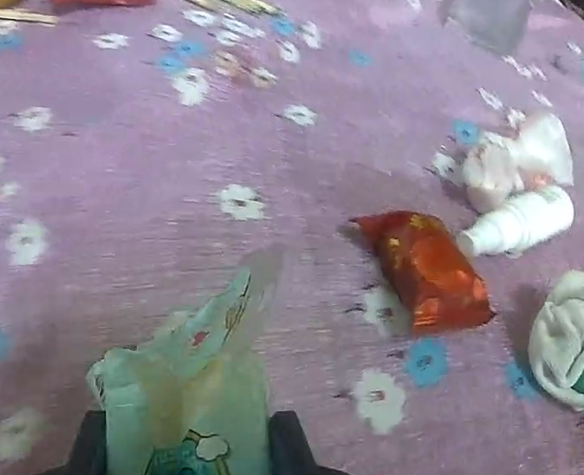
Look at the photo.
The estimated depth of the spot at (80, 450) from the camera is 9.2 centimeters.
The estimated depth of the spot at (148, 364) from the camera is 11.1 centimeters.
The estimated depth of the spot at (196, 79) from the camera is 32.5 centimeters.
